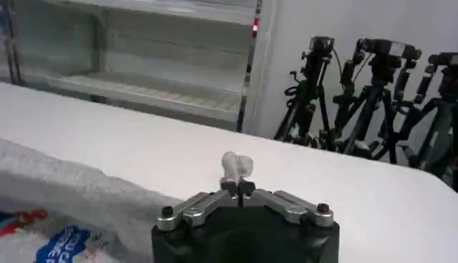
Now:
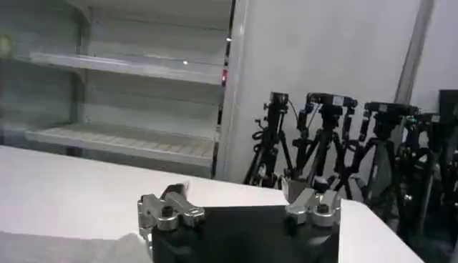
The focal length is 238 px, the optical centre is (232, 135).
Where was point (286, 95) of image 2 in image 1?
[332, 40]
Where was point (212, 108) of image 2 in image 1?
[241, 59]
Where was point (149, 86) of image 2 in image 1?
[173, 31]
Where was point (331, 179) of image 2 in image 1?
[374, 145]
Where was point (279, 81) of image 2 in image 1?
[319, 27]
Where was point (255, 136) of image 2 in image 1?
[287, 92]
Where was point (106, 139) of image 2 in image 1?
[127, 88]
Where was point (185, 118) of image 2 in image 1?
[211, 69]
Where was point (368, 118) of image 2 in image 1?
[430, 75]
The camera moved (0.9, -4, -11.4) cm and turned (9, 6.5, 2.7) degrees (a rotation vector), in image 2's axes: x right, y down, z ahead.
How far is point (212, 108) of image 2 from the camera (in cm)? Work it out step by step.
Same point in image 1: (241, 59)
Lens distortion: small
Corrected for the turn = (241, 59) rotated by (-9, -6.5, -2.7) degrees = (211, 99)
Shift in y = 99 - 108 = -9 px, too small to triangulate
Depth ≈ 138.6 cm
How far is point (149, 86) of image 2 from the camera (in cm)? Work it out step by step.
Same point in image 1: (173, 31)
Lens distortion: small
Corrected for the turn = (173, 31) rotated by (-9, -6.5, -2.7) degrees = (143, 74)
Shift in y = 74 - 86 = -12 px
Pixels from centre = 74 - 135 = -61 px
Depth = (focal length · move down - pixels from centre · move ahead) / shift = (238 · (-4) - (-61) · (-11.4)) / (-12) = (-952 - 695.4) / (-12) = -1647.4 / (-12) = 137.3 cm
